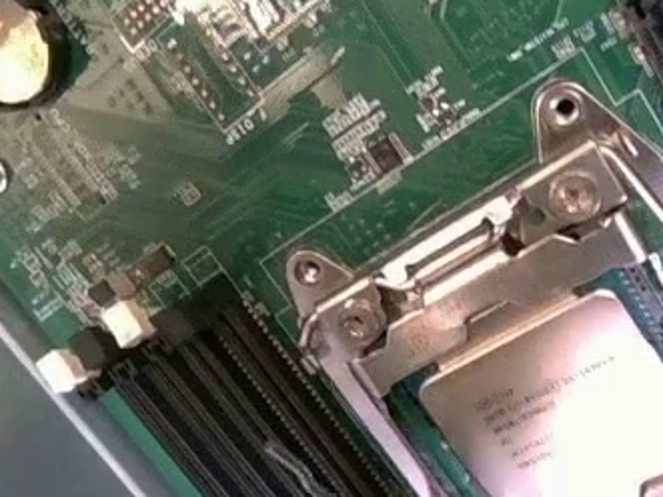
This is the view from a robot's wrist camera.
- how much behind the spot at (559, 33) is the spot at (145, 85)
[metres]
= 0.023
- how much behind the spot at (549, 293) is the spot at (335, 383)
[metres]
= 0.024
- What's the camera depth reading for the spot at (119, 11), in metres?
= 0.150
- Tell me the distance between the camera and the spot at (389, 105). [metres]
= 0.142
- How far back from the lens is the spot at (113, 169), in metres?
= 0.161
